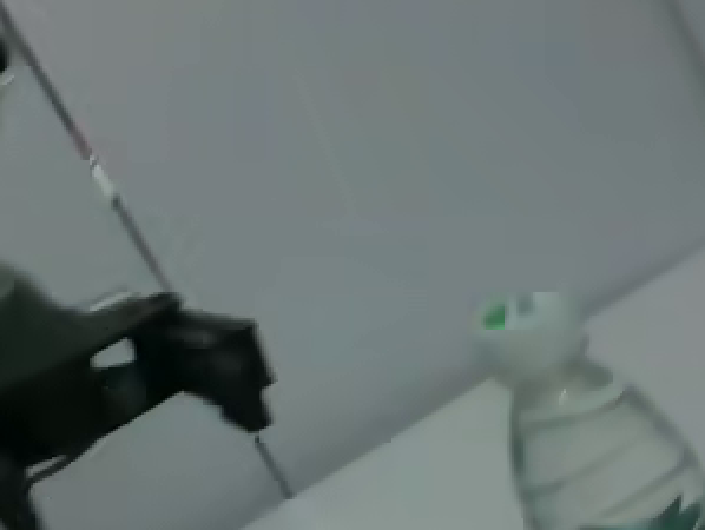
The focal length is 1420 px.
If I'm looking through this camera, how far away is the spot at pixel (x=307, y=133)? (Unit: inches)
Its depth is about 35.1 in.
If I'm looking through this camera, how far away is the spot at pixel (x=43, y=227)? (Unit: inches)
Its depth is about 33.8 in.
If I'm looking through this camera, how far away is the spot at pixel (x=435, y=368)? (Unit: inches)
Its depth is about 36.8 in.
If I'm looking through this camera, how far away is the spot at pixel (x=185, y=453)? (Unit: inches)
Its depth is about 35.2 in.
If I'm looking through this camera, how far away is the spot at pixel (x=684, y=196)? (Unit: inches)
Its depth is about 37.7 in.
